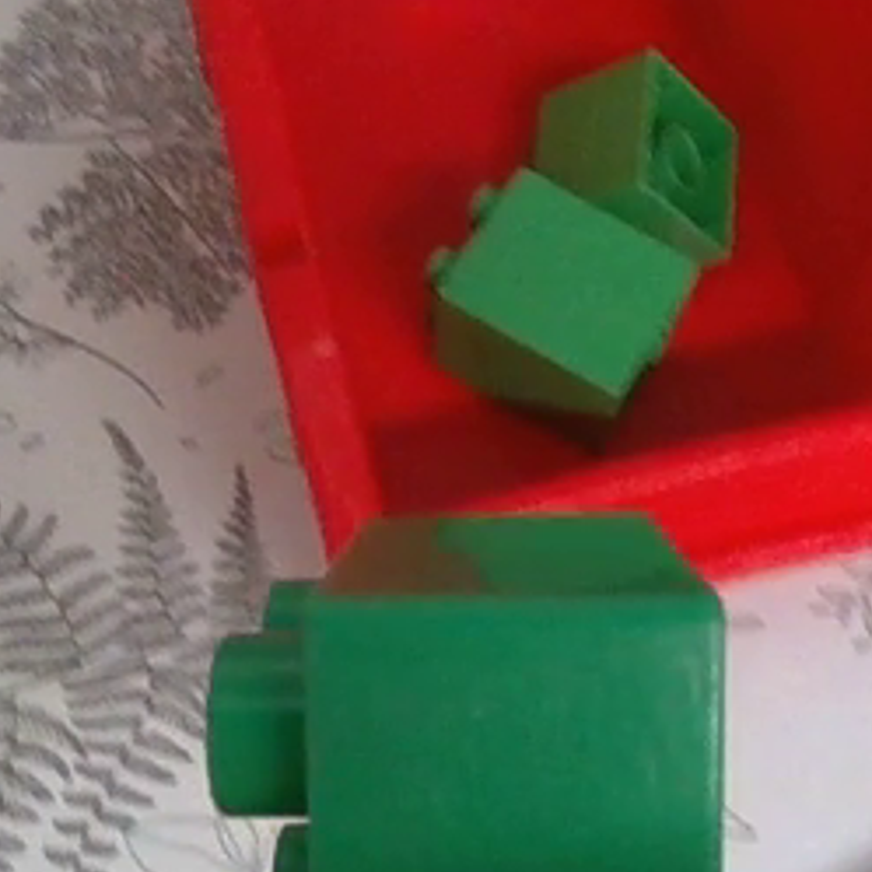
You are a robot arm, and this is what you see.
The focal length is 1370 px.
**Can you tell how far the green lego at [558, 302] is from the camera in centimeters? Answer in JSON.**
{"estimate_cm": 24.8}

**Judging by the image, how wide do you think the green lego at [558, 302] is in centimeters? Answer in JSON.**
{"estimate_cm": 4.1}

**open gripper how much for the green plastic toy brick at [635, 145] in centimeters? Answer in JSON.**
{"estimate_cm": 4.2}

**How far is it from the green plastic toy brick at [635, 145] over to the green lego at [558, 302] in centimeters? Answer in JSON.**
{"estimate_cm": 3.8}

